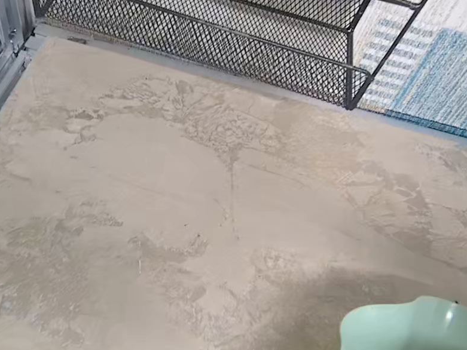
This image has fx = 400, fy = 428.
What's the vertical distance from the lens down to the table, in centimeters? It's 31.9 cm up.
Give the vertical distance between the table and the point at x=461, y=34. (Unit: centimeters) Its height is 10.0 cm.
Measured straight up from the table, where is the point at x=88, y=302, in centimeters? Its height is 0.0 cm.
